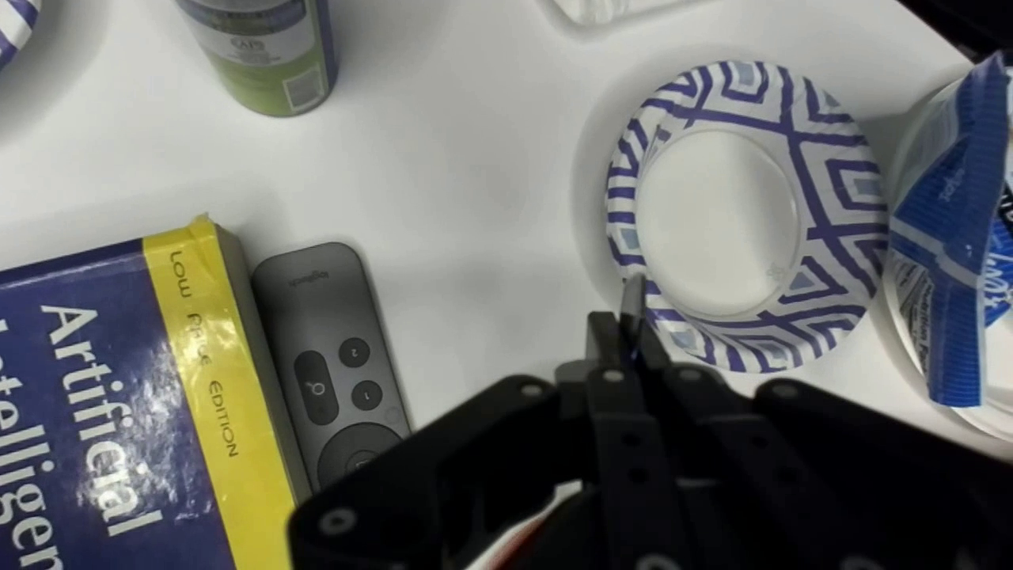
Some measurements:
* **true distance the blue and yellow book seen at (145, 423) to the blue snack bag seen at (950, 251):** 31 cm
